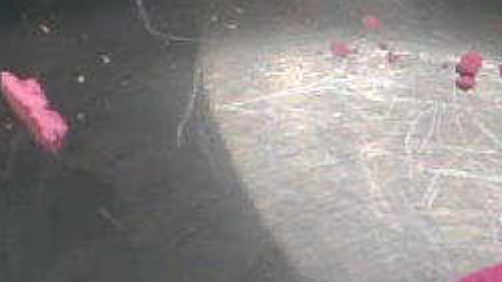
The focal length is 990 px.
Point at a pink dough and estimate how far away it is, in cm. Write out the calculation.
Pixel: (25, 93)
Opposite edges: (7, 70), (61, 146)
Apparent size = sqrt((61 - 7)**2 + (146 - 70)**2) = 93 px
Physical size ~ 1.6 cm
Distance = focal length * physical size / apparent size = 990 * 1.6 / 93 = 17.0 cm
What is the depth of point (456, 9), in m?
0.222
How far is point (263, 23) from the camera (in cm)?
20.0
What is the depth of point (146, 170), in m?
0.167
